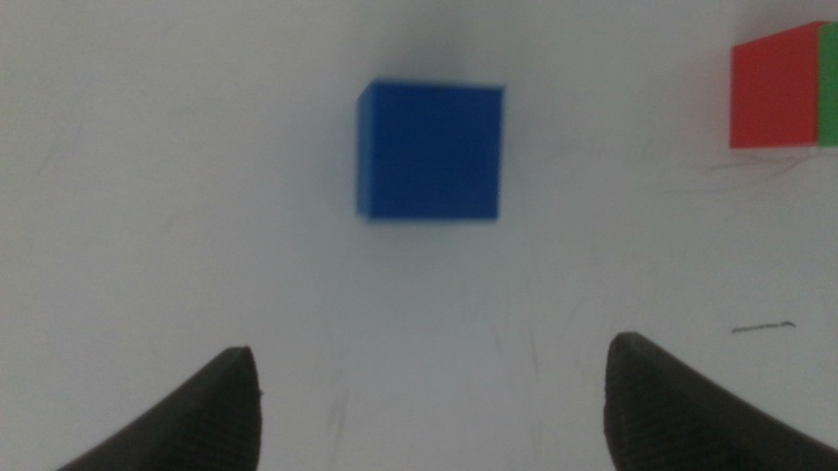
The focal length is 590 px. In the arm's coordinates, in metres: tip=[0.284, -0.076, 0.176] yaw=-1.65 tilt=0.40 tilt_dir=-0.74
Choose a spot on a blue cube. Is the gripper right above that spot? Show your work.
Blue cube: pixel (428, 123)
Spot straight below the gripper: (343, 289)
Offset right in the image: about 0.030 m
Offset up in the image: about 0.069 m
Image right, in the arm's axes = (cos(yaw), sin(yaw)) = (cos(-1.65), sin(-1.65)) = (-0.079, -0.997)
Image up, in the arm's axes = (-sin(yaw), cos(yaw)) = (0.997, -0.079)
Move = offset right * image right + offset up * image up = 0.030 * (-0.079, -0.997) + 0.069 * (0.997, -0.079) = (0.066, -0.035) m
Target = tip + move = (0.284, -0.076) + (0.066, -0.035) = (0.350, -0.111) m
Length of the move = sqrt(0.066^2 + (-0.035)^2) = 0.075 m
Lined up (within 0.02 m)? 0.075 >= 0.02, so no
